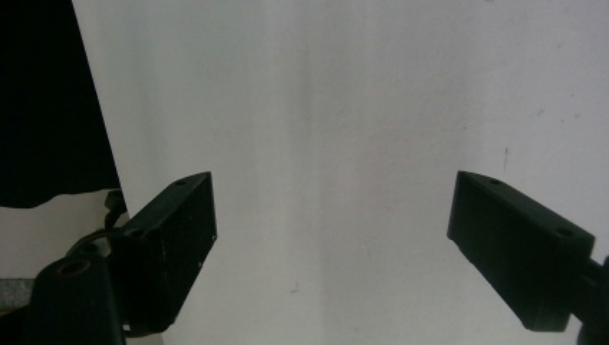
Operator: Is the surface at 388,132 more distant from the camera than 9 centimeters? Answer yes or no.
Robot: yes
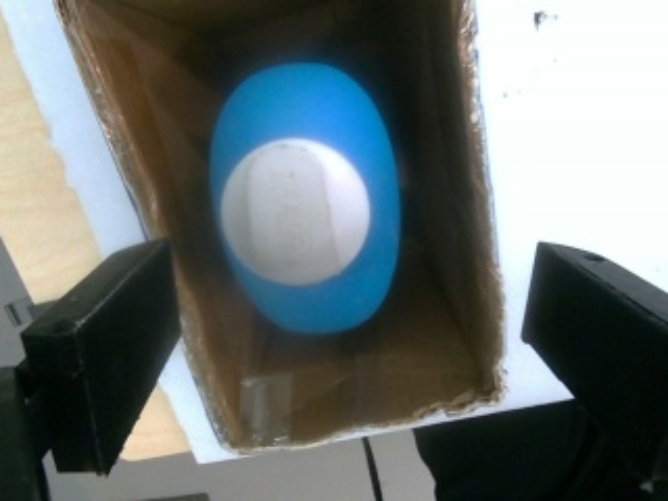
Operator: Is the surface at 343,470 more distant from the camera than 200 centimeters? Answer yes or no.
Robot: no
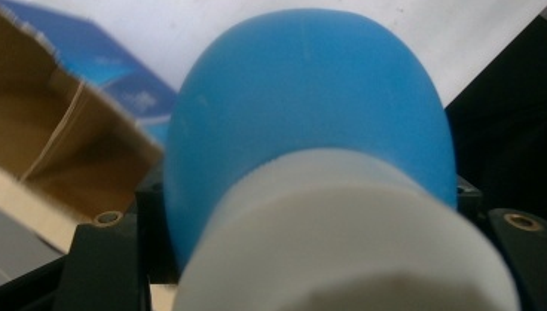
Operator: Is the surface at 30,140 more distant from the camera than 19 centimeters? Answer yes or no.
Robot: yes
